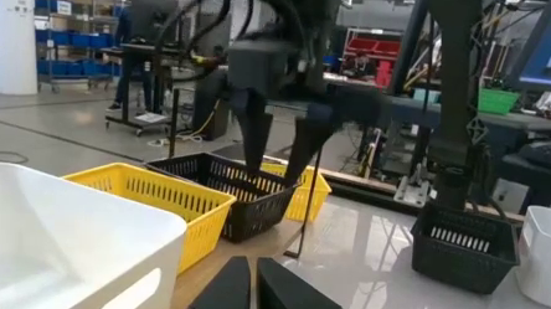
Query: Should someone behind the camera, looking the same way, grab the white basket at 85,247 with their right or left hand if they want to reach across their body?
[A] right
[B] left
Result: [A] right
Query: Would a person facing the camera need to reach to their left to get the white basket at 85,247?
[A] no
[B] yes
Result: [A] no
